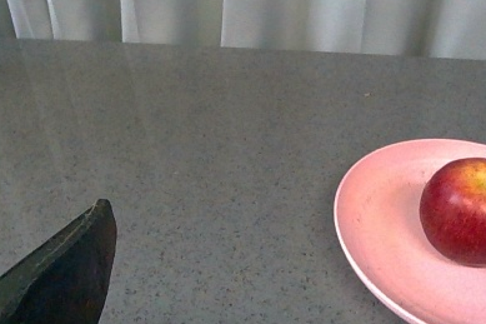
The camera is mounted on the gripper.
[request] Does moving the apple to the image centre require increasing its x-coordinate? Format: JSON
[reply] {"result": "no"}
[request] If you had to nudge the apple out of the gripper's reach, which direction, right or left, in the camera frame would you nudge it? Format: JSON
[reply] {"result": "right"}
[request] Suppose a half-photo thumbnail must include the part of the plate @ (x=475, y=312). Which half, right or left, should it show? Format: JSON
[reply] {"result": "right"}
